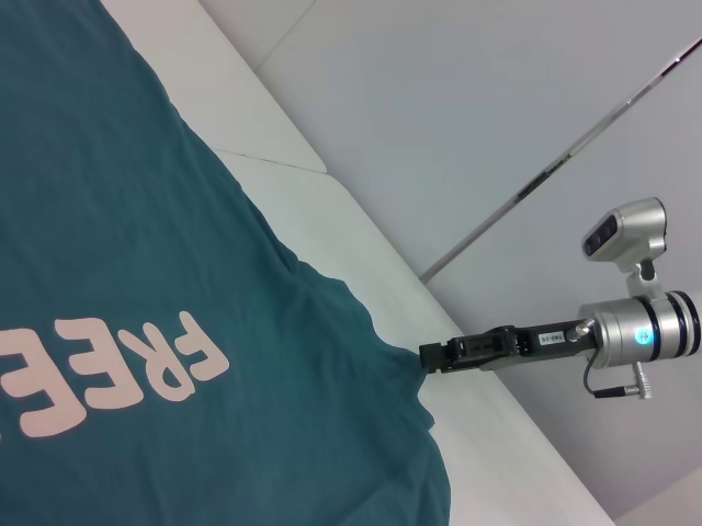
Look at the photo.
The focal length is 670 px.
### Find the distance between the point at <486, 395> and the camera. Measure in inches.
Close to 29.0 inches.

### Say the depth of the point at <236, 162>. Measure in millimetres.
659 millimetres or so.

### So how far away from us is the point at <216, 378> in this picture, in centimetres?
It's 39.7 centimetres away.

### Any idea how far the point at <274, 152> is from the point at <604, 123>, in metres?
The distance is about 0.371 metres.

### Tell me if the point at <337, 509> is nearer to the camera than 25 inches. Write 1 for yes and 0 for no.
1

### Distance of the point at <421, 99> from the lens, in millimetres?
Looks like 834 millimetres.

